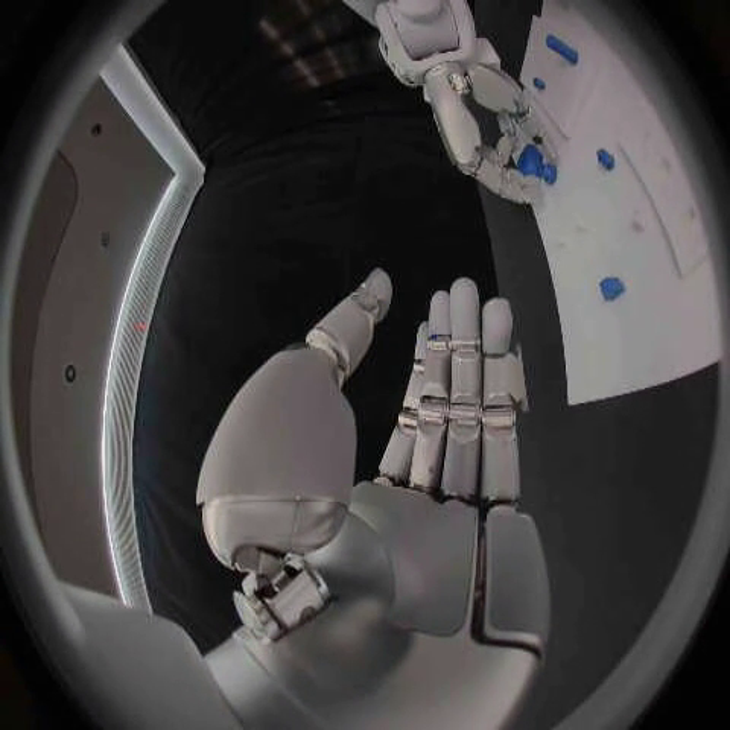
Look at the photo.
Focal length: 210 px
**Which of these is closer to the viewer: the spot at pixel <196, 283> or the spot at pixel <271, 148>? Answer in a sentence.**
Between the spot at pixel <196, 283> and the spot at pixel <271, 148>, the one more in the foreground is the spot at pixel <196, 283>.

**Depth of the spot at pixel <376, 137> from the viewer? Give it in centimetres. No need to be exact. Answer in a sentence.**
The spot at pixel <376, 137> appears at a camera distance of 85 centimetres.

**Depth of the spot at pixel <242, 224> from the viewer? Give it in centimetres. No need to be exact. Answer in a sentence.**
From the lens, the spot at pixel <242, 224> is about 85 centimetres away.

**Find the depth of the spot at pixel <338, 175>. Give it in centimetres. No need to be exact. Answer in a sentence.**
The distance from the camera to the spot at pixel <338, 175> is 86 centimetres.

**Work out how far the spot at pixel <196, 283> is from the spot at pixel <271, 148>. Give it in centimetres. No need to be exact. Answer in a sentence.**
A string stretched from the spot at pixel <196, 283> to the spot at pixel <271, 148> would measure 84 centimetres.

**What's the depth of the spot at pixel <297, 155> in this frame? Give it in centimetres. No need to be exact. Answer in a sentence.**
In this image, the depth of the spot at pixel <297, 155> is roughly 93 centimetres.

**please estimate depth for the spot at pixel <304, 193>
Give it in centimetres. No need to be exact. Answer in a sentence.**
Measured from the camera, the spot at pixel <304, 193> is 85 centimetres away.

